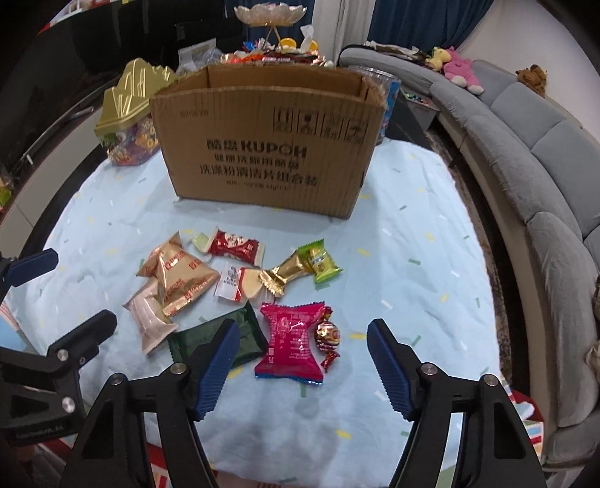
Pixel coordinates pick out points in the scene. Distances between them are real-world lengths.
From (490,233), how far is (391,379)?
1206 mm

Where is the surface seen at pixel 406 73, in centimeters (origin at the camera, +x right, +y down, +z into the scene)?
(81.7, -135.0, 131.4)

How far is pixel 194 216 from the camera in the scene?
10.71 inches

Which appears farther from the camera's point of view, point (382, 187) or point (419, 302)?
point (382, 187)

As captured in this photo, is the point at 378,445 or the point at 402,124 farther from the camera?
the point at 402,124

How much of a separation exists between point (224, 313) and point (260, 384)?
2.96 inches

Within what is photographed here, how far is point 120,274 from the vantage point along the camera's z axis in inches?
8.58

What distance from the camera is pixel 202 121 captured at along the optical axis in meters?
0.190

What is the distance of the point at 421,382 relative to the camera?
6.3 cm

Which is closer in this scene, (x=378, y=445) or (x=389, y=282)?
(x=378, y=445)

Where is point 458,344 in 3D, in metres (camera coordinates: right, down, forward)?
(0.177, 0.109, 0.198)

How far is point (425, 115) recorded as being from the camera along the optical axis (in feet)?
4.347

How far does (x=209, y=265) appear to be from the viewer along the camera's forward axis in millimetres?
236

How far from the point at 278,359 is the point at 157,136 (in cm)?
25.8

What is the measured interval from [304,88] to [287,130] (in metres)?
0.144

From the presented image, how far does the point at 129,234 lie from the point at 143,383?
0.264 metres

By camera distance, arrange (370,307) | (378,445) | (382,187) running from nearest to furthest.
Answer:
(378,445) < (370,307) < (382,187)

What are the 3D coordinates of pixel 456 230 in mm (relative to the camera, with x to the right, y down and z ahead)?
(235, -24, 293)

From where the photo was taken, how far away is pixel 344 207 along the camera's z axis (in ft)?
0.874

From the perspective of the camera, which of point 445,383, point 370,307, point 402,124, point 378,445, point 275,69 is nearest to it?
point 445,383

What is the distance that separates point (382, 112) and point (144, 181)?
1.169 feet

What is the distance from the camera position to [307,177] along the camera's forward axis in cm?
23.7

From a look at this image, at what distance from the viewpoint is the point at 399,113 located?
1.838 ft
